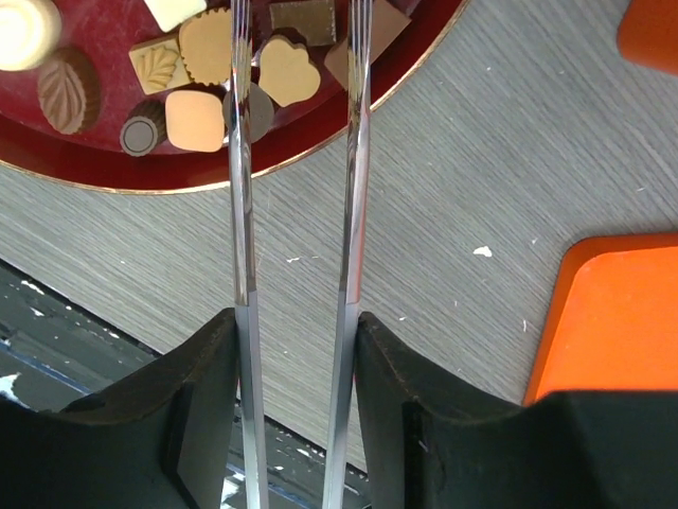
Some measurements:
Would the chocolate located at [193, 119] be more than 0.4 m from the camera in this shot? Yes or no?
no

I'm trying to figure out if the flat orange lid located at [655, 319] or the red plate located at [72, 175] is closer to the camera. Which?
the red plate

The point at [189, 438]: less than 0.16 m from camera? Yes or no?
yes

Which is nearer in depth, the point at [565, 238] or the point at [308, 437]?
the point at [565, 238]

